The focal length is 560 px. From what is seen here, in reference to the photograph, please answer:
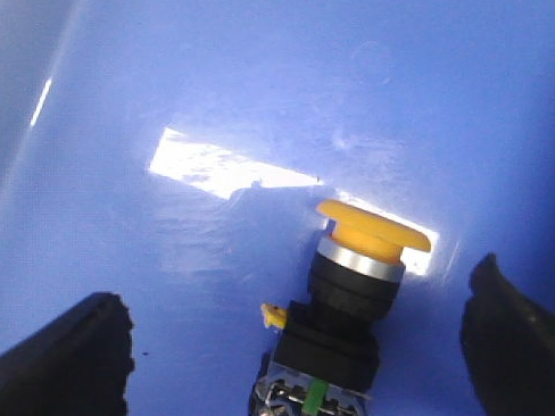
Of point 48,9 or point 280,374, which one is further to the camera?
point 48,9

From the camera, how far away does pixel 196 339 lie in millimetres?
205

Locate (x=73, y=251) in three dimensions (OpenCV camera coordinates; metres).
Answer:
(-0.074, 0.016, 0.207)

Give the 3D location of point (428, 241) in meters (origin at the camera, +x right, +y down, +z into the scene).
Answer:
(0.049, 0.011, 0.178)

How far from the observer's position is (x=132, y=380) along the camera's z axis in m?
0.20

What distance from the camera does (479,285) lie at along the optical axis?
0.358 feet

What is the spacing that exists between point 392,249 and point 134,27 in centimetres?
12.4

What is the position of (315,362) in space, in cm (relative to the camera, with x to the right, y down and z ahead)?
(1.2, 4.8, 17.6)

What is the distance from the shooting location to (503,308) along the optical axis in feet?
0.32

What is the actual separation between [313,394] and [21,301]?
0.364 feet

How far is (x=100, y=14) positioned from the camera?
0.683ft

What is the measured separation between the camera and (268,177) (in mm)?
205

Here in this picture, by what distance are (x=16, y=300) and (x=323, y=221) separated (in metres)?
0.12

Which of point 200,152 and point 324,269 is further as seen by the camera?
point 200,152

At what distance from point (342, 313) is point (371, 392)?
0.150ft

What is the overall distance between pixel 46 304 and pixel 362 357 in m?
0.12

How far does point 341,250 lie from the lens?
17.6 centimetres

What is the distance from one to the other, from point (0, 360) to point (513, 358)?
0.264 ft

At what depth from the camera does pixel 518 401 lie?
9.2 centimetres

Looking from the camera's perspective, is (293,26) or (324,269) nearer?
(324,269)

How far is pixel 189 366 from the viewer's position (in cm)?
20.5
